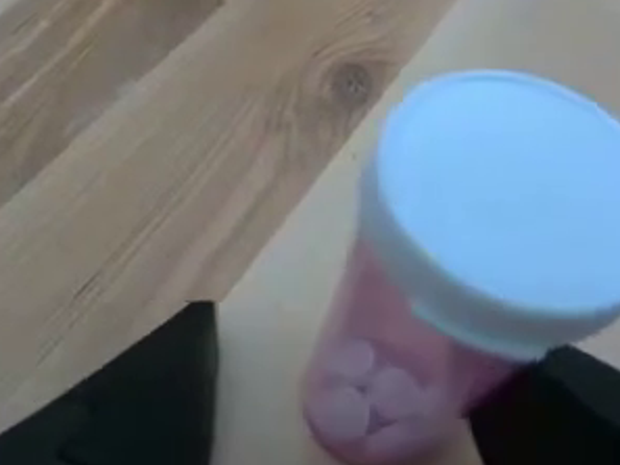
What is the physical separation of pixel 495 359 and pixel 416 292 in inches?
0.62

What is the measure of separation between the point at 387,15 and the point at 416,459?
104 mm

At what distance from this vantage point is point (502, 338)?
62 millimetres

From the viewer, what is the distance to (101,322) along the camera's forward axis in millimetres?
111

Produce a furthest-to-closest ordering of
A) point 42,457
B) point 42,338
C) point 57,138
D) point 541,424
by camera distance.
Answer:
point 57,138 > point 42,338 > point 541,424 > point 42,457

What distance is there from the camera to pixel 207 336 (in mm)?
95

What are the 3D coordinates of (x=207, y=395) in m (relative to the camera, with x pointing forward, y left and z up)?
(0.093, 0.014, -0.022)

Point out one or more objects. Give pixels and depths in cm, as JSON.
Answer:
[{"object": "upright pink bottle", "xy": [437, 359], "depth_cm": 7.3}]

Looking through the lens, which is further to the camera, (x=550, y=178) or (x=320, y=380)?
(x=320, y=380)

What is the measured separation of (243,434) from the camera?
106 mm

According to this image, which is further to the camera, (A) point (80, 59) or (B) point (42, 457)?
(A) point (80, 59)

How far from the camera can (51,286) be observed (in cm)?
11.3

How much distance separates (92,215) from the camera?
0.400 feet

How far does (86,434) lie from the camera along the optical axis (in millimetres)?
64

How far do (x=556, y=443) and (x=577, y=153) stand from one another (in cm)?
3.4

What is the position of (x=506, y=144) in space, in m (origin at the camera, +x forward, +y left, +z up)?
(0.063, -0.018, 0.008)

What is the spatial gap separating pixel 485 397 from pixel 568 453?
0.75 inches

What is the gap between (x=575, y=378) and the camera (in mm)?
79
